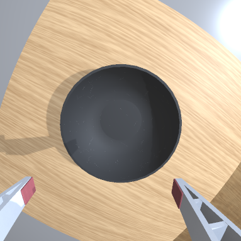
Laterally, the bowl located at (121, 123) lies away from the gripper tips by 0.015 m to the right.
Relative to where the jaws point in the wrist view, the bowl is 0.008 m up.
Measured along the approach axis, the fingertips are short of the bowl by 0.147 m.
